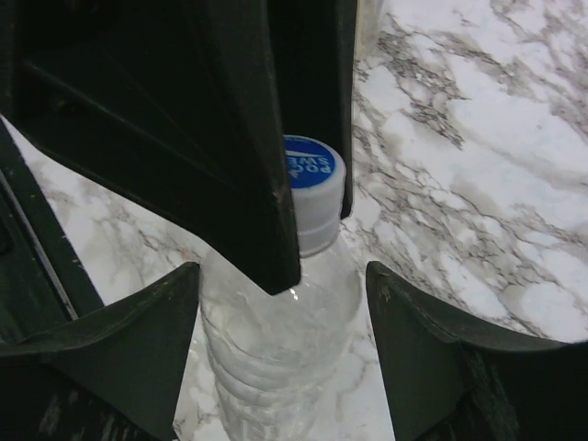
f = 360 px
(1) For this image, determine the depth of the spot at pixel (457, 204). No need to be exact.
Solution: 14 inches
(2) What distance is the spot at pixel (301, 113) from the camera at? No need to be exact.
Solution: 4 inches
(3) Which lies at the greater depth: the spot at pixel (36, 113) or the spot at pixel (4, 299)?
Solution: the spot at pixel (4, 299)
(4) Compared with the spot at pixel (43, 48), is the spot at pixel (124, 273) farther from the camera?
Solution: yes
